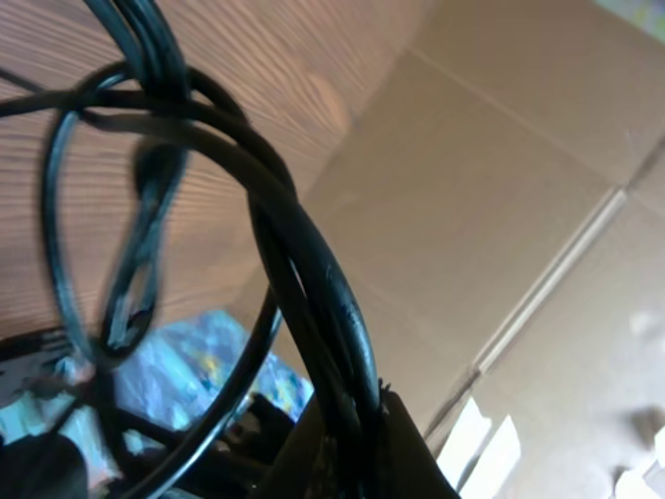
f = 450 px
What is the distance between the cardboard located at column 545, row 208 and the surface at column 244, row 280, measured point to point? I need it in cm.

54.5 cm

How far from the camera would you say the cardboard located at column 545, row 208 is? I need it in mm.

713 mm

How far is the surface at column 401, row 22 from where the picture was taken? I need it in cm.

68.3 cm

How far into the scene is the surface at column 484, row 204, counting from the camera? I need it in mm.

741 mm

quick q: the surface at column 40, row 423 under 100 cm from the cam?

yes

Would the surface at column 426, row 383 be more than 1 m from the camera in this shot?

no

